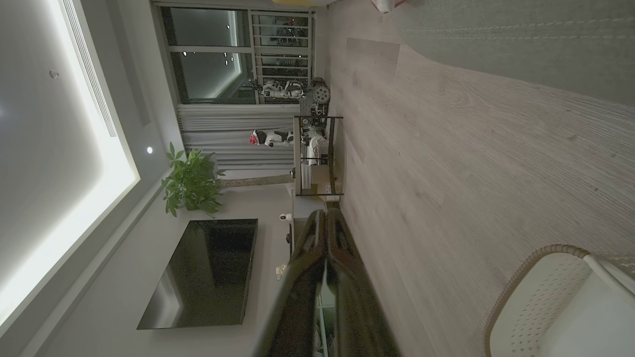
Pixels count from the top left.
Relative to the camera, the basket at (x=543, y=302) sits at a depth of 417 millimetres.
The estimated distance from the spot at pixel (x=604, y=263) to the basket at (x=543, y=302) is 162 millimetres.
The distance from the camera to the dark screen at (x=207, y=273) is 2537 millimetres.
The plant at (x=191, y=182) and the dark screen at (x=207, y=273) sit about 1714 millimetres from each other.
